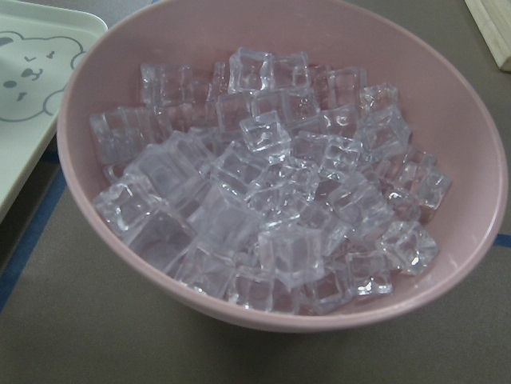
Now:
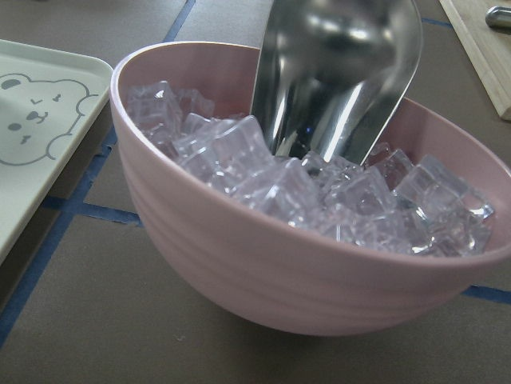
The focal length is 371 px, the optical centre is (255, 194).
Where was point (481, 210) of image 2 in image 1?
moved
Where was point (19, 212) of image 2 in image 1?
[20, 166]
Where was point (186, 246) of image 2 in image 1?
moved
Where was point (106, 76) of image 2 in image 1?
[99, 32]
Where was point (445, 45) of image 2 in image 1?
out of view
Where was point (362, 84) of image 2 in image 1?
moved
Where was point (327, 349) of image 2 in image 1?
hidden
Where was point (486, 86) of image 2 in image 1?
[487, 37]
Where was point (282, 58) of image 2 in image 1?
moved
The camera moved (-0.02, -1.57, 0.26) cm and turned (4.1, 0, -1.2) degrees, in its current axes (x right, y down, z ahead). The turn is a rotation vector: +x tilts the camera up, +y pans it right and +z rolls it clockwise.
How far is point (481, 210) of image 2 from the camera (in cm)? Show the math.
In image 1: it moved, so can't triangulate
Estimated depth ≈ 18.5 cm
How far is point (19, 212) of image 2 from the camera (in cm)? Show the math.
In image 1: (20, 166)
Lens distortion: small
With the camera's turn undone = (20, 166) rotated by (-4.1, 0, 1.2) degrees = (21, 188)
Disparity in y = 188 − 212 = -24 px
Pixels from centre = 188 − 194 = -6 px
Depth = (focal length × move down − pixels from centre × move ahead) ÷ disparity = (371 × (-1.57) − (-6) × 0.26) ÷ (-24) = (-582.47 − (-1.56)) ÷ (-24) = -580.91 ÷ (-24) = 24.2 cm
